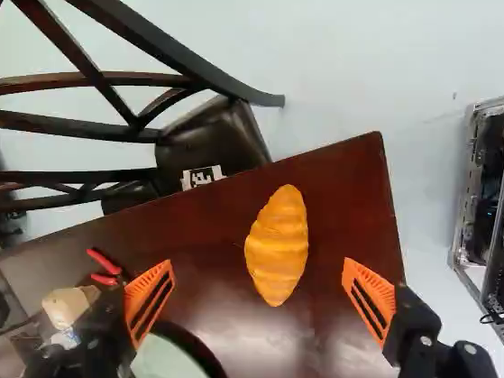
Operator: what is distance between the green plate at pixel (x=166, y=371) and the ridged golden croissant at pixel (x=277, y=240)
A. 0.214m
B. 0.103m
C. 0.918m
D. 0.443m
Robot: D
